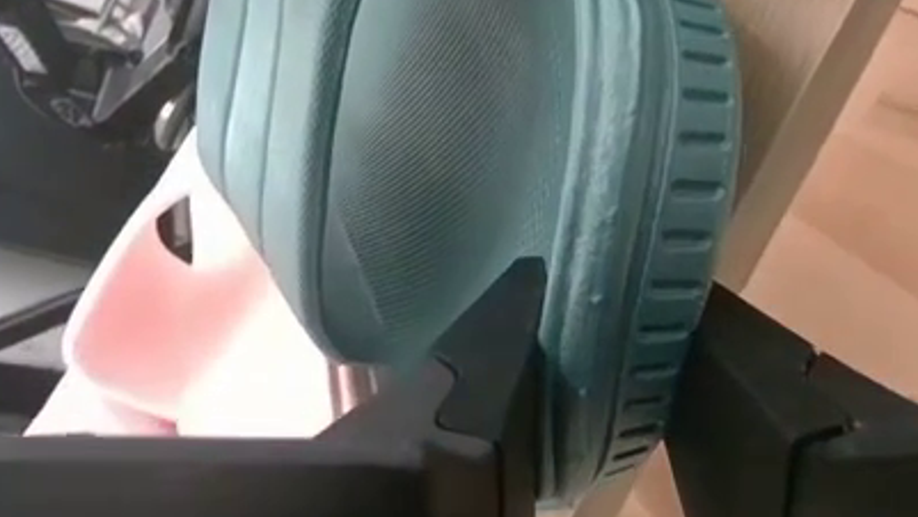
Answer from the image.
For the fingers to line up with the pink slide, the hand should shift 12.8 centimeters left.
The approach depth from the fingertips to the pink slide is about 10.0 centimeters.
